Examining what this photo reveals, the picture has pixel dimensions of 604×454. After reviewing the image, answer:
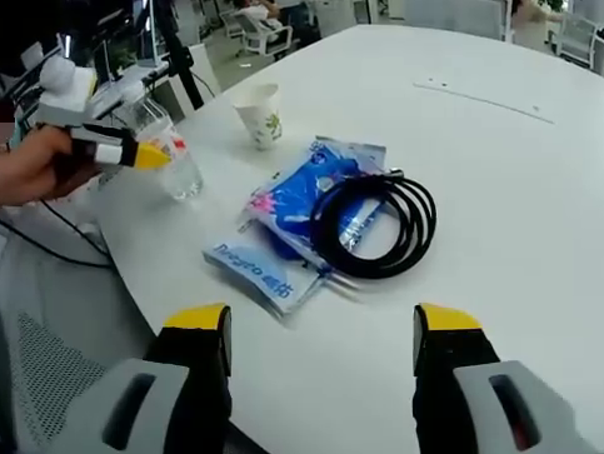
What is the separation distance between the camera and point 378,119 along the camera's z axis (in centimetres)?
37.2

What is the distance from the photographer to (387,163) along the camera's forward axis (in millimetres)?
307

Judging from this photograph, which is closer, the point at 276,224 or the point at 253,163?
the point at 276,224

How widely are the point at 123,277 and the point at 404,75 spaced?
0.617 meters

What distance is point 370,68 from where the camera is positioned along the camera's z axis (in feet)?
1.678

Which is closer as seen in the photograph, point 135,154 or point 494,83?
point 135,154

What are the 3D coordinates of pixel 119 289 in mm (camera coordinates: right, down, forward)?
(-241, 92, 284)

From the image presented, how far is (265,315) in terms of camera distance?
0.741 ft

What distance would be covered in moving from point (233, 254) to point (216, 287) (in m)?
0.042

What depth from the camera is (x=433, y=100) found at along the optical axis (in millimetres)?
375

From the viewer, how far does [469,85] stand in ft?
1.271

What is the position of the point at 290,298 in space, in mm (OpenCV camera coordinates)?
(-10, 61, 219)

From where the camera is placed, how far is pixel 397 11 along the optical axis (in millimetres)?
3529

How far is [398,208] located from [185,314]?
21.3 centimetres

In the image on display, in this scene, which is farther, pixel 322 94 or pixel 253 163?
pixel 322 94

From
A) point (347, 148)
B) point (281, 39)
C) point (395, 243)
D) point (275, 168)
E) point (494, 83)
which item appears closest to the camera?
point (395, 243)

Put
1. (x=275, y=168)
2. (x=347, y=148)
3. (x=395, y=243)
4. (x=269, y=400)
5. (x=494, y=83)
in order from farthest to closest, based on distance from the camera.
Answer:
(x=494, y=83) → (x=275, y=168) → (x=347, y=148) → (x=395, y=243) → (x=269, y=400)

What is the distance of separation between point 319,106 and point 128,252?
0.393 meters

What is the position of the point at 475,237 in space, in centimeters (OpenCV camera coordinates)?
(16.7, 1.5, 21.7)

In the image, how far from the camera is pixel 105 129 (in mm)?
247

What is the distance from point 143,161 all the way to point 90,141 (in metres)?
0.072

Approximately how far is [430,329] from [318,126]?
0.366 m

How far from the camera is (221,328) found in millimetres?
90
